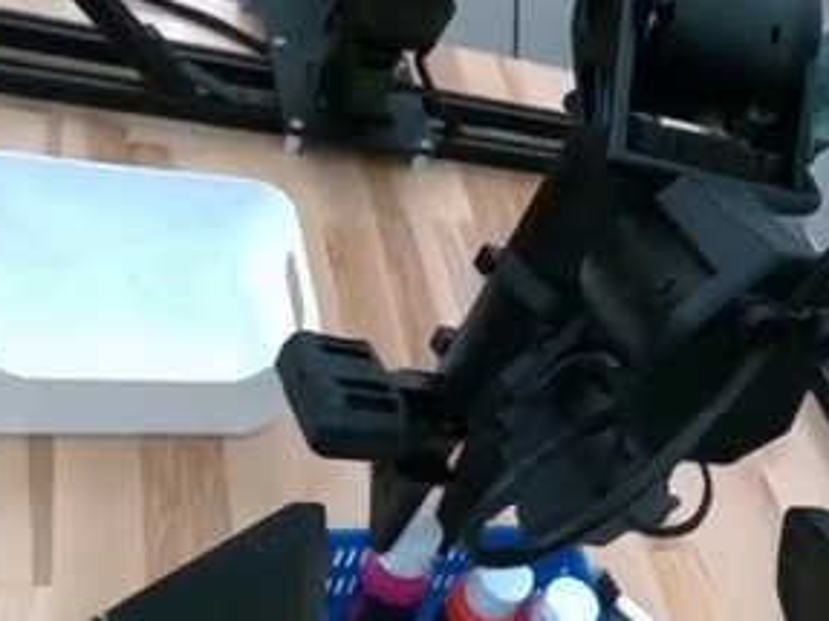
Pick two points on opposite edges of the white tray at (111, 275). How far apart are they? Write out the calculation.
True size ≈ 15.7 cm
Edges: (102, 433), (130, 168)
Apparent size = √((130 − 102)² + (433 − 168)²) = 266 px
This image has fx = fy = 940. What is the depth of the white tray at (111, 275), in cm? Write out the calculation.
Distance from the camera = focal length × true size ÷ apparent size = 940 × 15.7 ÷ 266 = 55.5 cm
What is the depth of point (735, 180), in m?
0.30
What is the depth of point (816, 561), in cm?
9.7
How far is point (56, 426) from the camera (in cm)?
49.9
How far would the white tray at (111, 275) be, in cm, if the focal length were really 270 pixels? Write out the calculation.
Distance from the camera = focal length × true size ÷ apparent size = 270 × 15.7 ÷ 266 = 15.9 cm
